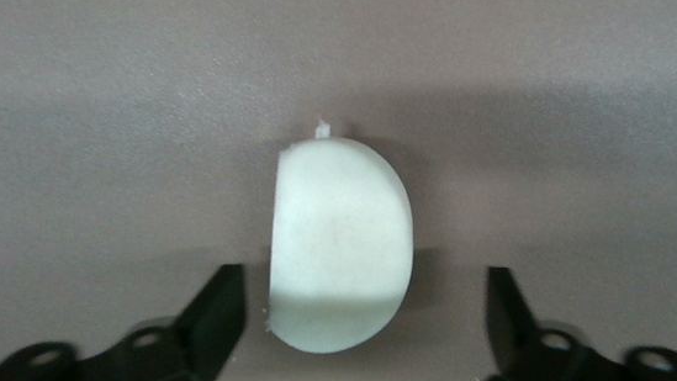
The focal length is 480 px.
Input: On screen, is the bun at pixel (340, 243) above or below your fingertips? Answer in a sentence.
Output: The bun at pixel (340, 243) appears above the fingertips in the picture.
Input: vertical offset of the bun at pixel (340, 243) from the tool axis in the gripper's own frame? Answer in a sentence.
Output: The vertical component of the bun at pixel (340, 243)'s offset from the gripper axis, in the wrist image, is 2.8 centimetres up.
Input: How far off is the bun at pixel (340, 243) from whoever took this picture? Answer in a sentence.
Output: Relative to the camera, the bun at pixel (340, 243) sits at a depth of 14.0 centimetres.
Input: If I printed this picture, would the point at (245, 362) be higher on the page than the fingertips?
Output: No.
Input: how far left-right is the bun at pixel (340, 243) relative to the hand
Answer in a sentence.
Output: The sideways correction needed to align the end effector with the bun at pixel (340, 243) is 0.5 centimetres to the left.
